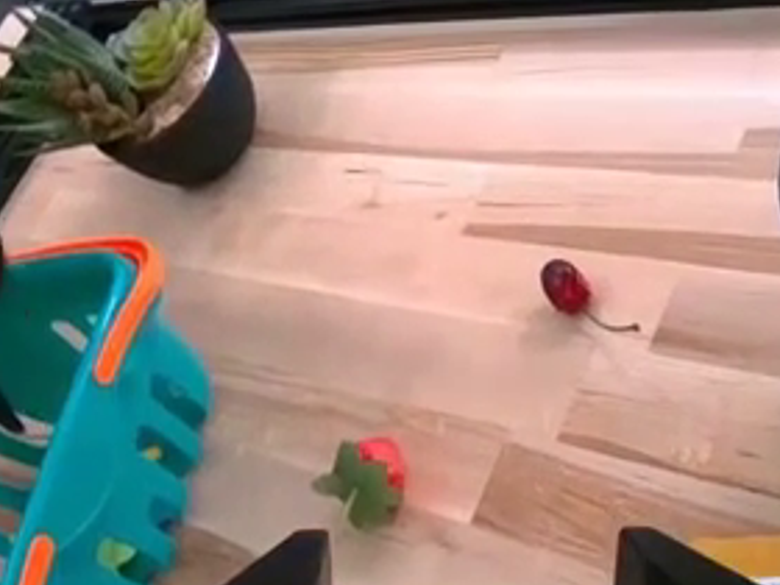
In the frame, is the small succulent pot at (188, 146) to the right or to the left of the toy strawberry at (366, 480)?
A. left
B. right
A. left
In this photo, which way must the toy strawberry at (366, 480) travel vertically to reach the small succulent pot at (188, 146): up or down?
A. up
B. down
A. up
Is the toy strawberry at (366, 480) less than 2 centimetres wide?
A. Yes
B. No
B. No
